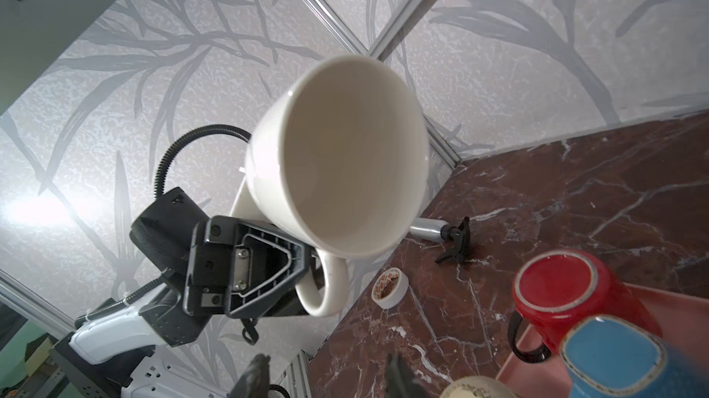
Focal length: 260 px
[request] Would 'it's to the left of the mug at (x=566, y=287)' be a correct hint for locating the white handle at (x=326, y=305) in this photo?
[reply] Yes.
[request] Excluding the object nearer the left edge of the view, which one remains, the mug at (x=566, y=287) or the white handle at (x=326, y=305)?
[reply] The mug.
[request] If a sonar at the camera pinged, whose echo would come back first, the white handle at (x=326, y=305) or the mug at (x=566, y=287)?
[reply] The white handle.
